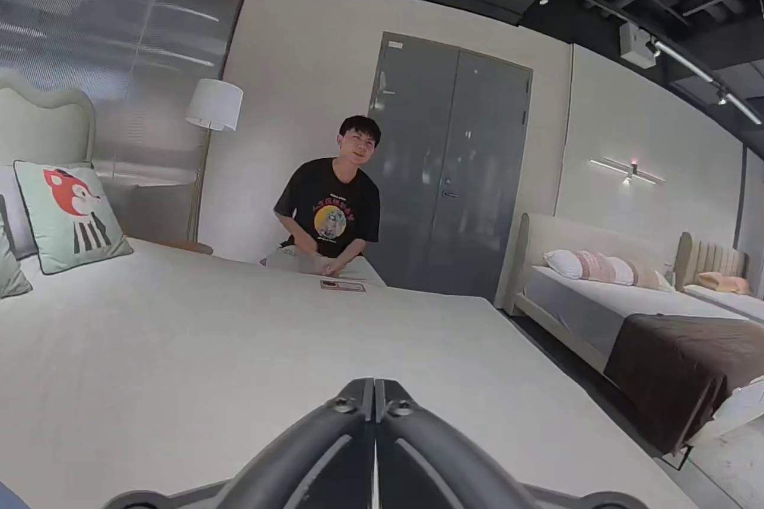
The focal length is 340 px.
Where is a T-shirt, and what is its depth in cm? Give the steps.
Location: (334, 210)
Edge pixels: (296, 170), (373, 241)
Apparent size = sqrt((373 - 296)^2 + (241 - 170)^2) = 105 px
Actual size ≈ 52.9 cm
Distance = focal length * actual size / apparent size = 340 * 52.9 / 105 = 171.3 cm
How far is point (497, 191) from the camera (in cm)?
292.6
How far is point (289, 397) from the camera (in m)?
0.51
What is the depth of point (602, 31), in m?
2.79
